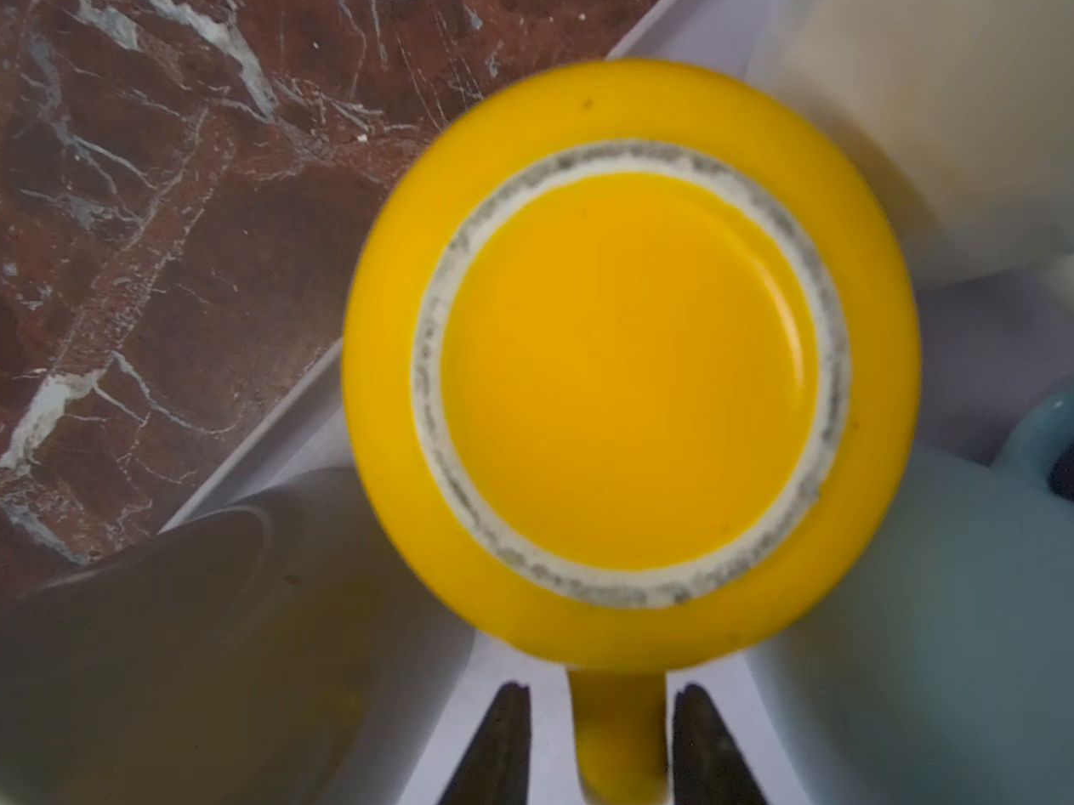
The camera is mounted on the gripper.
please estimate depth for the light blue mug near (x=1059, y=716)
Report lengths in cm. About 7 cm.
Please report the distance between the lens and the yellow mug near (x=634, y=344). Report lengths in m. Close to 0.07 m.
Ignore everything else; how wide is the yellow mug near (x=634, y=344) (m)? I'd estimate 0.07 m.
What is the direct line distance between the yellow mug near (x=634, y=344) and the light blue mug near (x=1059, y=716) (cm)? The distance is about 7 cm.
